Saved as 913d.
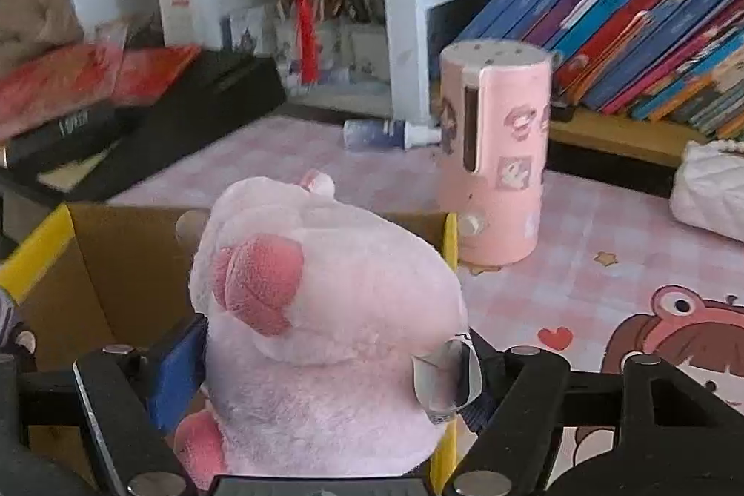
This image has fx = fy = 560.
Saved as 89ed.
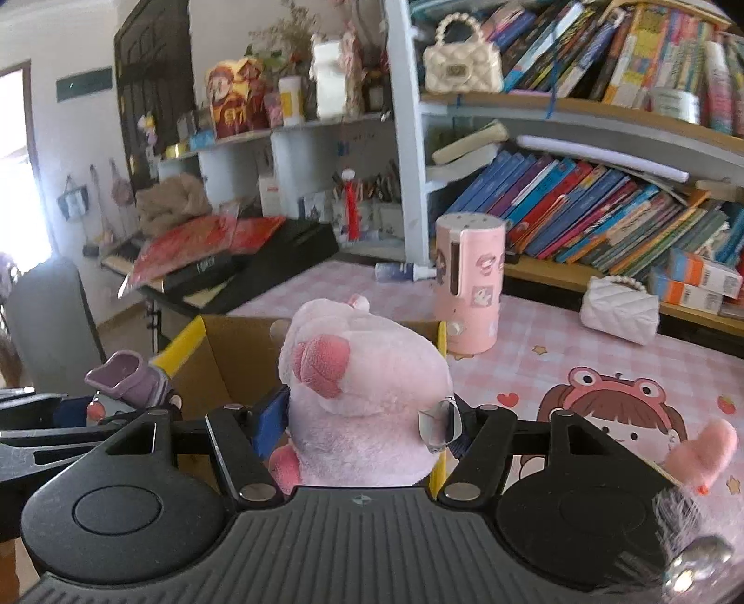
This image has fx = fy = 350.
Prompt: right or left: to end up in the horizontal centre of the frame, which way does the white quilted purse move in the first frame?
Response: left

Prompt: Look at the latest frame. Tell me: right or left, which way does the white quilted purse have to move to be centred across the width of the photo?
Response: left

